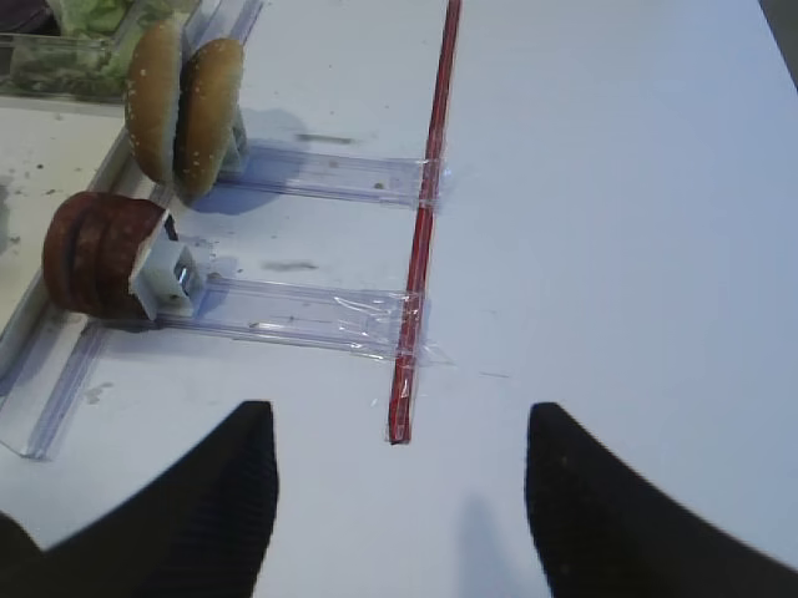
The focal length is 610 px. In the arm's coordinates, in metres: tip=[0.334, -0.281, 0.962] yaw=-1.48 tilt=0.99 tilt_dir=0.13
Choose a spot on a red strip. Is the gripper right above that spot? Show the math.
Red strip: pixel (425, 218)
Spot straight below the gripper: (419, 588)
Error right in the picture ~ 0.007 m
Error up in the picture ~ 0.208 m
Picture right, in the arm's axes = (cos(yaw), sin(yaw)) = (cos(-1.48), sin(-1.48)) = (0.091, -0.996)
Picture up, in the arm's axes = (-sin(yaw), cos(yaw)) = (0.996, 0.091)
Move = error right * picture right + error up * picture up = 0.007 * (0.091, -0.996) + 0.208 * (0.996, 0.091) = (0.208, 0.012) m
New position = tip + move = (0.334, -0.281) + (0.208, 0.012) = (0.542, -0.269) m
Length of the move = sqrt(0.208**2 + 0.012**2) = 0.208 m
Lined up (within 0.02 m)? 0.208 >= 0.02, so no
